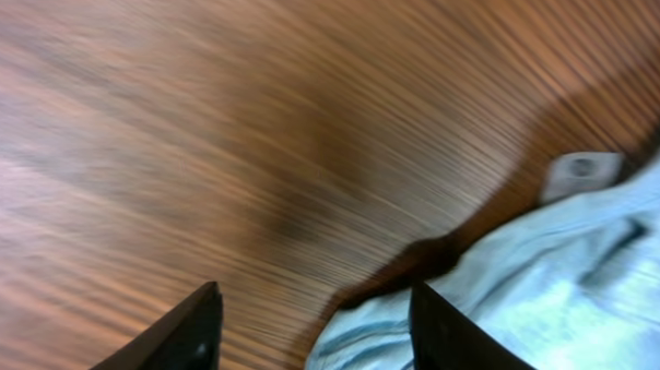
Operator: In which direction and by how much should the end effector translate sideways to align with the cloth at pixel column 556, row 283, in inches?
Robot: right by 3.7 in
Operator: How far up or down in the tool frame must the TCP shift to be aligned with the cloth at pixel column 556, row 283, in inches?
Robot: down by 1.0 in
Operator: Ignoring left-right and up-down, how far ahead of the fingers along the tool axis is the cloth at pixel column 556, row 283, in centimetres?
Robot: around 3.4 cm
